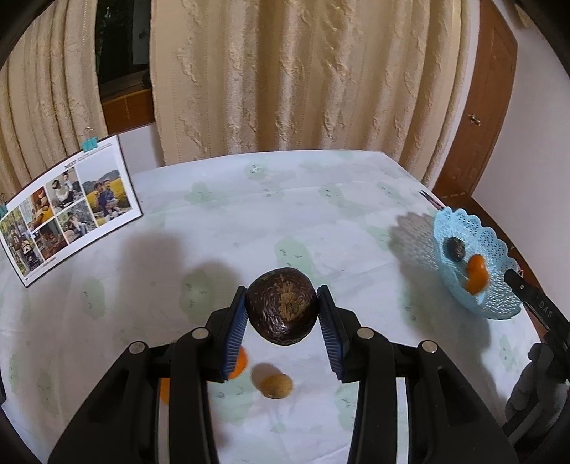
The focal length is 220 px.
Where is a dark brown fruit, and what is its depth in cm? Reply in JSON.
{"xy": [281, 306], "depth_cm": 10.3}
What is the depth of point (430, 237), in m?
0.321
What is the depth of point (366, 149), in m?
0.766
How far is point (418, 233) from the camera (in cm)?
32.4
